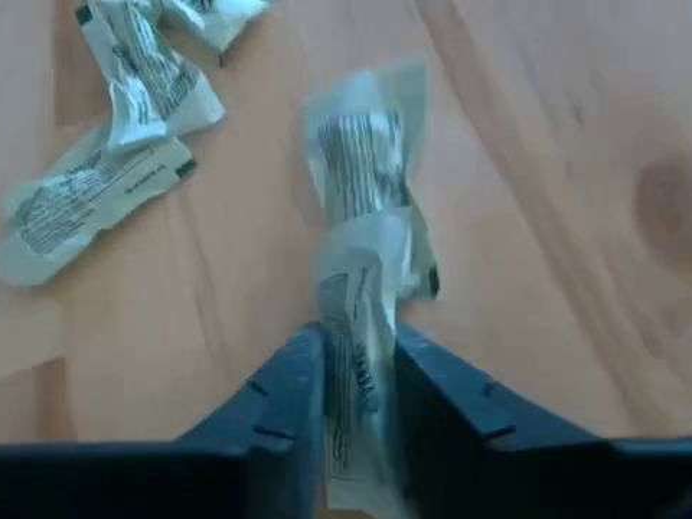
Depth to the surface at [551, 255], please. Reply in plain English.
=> The camera is separated from the surface at [551, 255] by 9.3 cm.
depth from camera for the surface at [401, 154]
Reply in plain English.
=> The camera is separated from the surface at [401, 154] by 10.0 cm.
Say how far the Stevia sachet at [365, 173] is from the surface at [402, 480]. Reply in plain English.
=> Measured in 3D, the distance from the Stevia sachet at [365, 173] to the surface at [402, 480] is 5.9 cm.
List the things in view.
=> Printed packets, dark gripper fingers, wooden surface
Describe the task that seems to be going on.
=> The gripper seems to be picking up small printed packets from a wooden surface.
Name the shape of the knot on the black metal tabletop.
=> The tabletop is light wood, not black metal; its knot is roundish
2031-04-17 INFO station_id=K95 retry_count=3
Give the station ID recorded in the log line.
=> K95
